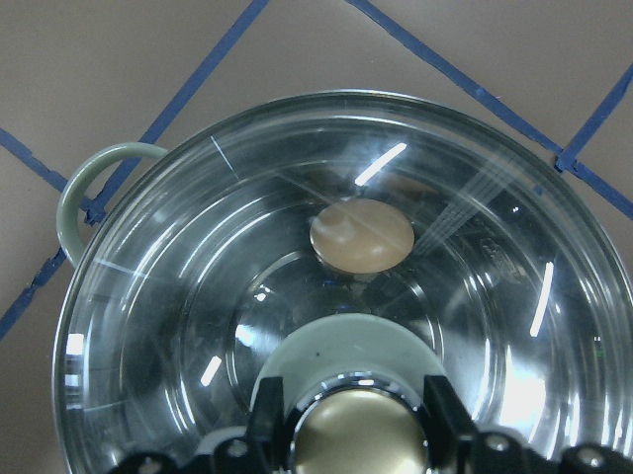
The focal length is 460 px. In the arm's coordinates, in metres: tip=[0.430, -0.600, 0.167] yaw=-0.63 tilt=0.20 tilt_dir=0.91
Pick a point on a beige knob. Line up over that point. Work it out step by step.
Beige knob: at (359, 432)
Where the gripper would land: (352, 402)
Offset right in the image: about 0.000 m
Offset up in the image: about -0.001 m
Image right, in the arm's axes = (cos(yaw), sin(yaw)) = (cos(-0.63), sin(-0.63)) = (0.808, -0.589)
Image up, in the arm's axes = (-sin(yaw), cos(yaw)) = (0.589, 0.808)
Move = offset right * image right + offset up * image up = 0.000 * (0.808, -0.589) + (-0.001) * (0.589, 0.808) = (-0.001, -0.001) m
Target = tip + move = (0.430, -0.600) + (-0.001, -0.001) = (0.429, -0.601) m
Distance to move = sqrt((-0.001)^2 + (-0.001)^2) = 0.001 m
Lined up before the move (within 0.02 m)? 0.001 < 0.02, so yes
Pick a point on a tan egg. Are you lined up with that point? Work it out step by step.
Tan egg: at (361, 236)
Where the gripper would land: (352, 402)
Offset right in the image: about 0.013 m
Offset up in the image: about 0.067 m
Image right, in the arm's axes = (cos(yaw), sin(yaw)) = (cos(-0.63), sin(-0.63)) = (0.808, -0.589)
Image up, in the arm's axes = (-sin(yaw), cos(yaw)) = (0.589, 0.808)
Move = offset right * image right + offset up * image up = 0.013 * (0.808, -0.589) + 0.067 * (0.589, 0.808) = (0.050, 0.046) m
Target = tip + move = (0.430, -0.600) + (0.050, 0.046) = (0.480, -0.554) m
Distance to move = sqrt(0.050^2 + 0.046^2) = 0.068 m
Lined up (within 0.02 m)? 0.068 >= 0.02, so no
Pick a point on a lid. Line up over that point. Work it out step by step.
Lid: at (212, 262)
Where the gripper would land: (352, 402)
Offset right in the image: about -0.070 m
Offset up in the image: about 0.054 m
Image right, in the arm's axes = (cos(yaw), sin(yaw)) = (cos(-0.63), sin(-0.63)) = (0.808, -0.589)
Image up, in the arm's axes = (-sin(yaw), cos(yaw)) = (0.589, 0.808)
Move = offset right * image right + offset up * image up = -0.070 * (0.808, -0.589) + 0.054 * (0.589, 0.808) = (-0.025, 0.085) m
Target = tip + move = (0.430, -0.600) + (-0.025, 0.085) = (0.405, -0.515) m
Distance to move = sqrt((-0.025)^2 + 0.085^2) = 0.089 m
Lined up before the move (within 0.02 m)? 0.089 >= 0.02, so no
